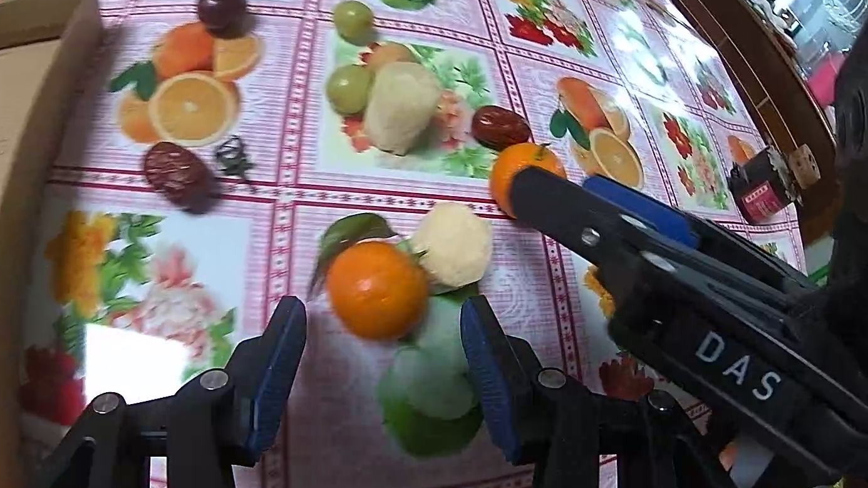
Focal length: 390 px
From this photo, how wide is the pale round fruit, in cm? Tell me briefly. 2.9 cm wide.
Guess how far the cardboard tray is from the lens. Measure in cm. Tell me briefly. About 14.4 cm from the camera.
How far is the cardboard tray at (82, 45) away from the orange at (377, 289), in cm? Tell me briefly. Roughly 19.2 cm.
